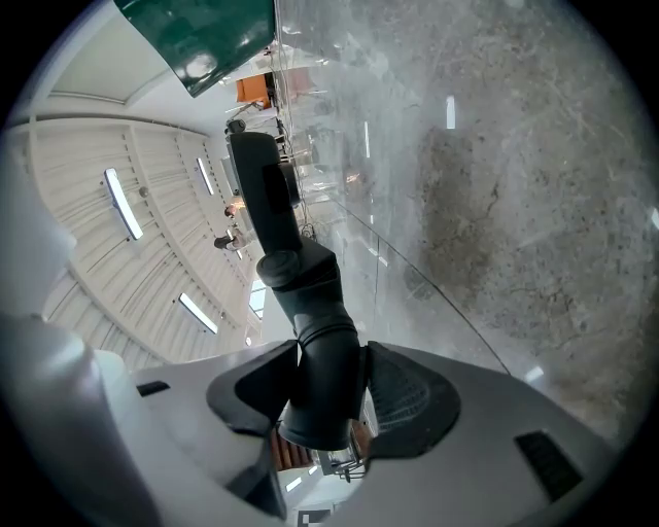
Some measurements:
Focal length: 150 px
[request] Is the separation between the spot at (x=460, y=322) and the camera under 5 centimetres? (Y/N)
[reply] N
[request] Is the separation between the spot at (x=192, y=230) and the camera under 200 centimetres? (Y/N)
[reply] N
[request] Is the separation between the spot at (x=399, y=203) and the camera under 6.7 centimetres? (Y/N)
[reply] N
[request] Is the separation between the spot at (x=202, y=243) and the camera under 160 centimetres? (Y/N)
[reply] N
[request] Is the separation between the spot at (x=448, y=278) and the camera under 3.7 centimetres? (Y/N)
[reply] N
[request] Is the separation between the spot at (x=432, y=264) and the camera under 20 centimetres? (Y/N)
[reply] Y
